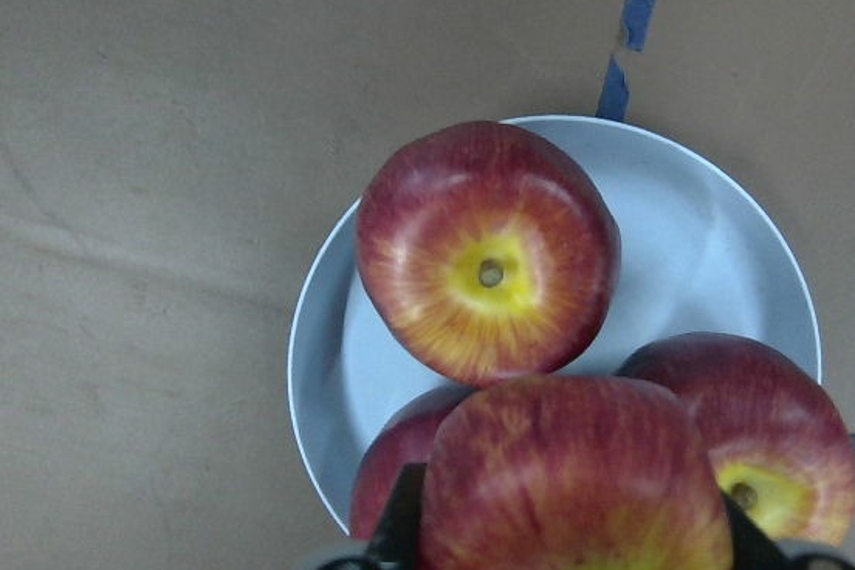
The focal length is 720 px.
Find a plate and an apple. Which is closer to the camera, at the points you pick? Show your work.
Plate: pixel (710, 264), depth ≈ 25.2 cm
Apple: pixel (573, 499), depth ≈ 11.3 cm
Compare the depths: 11.3 < 25.2
Closer to the camera: apple
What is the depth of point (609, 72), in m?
0.248
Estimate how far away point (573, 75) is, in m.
0.248
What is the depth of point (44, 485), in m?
0.277
